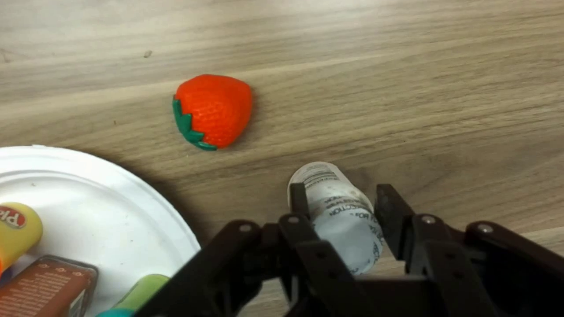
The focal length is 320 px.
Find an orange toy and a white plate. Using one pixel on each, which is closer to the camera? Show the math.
Orange toy: pixel (212, 100), depth: about 18.3 cm
White plate: pixel (114, 227), depth: about 23.6 cm
Compare the depths: 18.3 < 23.6
Answer: orange toy
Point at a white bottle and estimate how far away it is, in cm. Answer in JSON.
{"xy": [341, 209], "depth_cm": 15.5}
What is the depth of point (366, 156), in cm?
23.7
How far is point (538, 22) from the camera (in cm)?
22.0
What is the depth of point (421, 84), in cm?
22.6
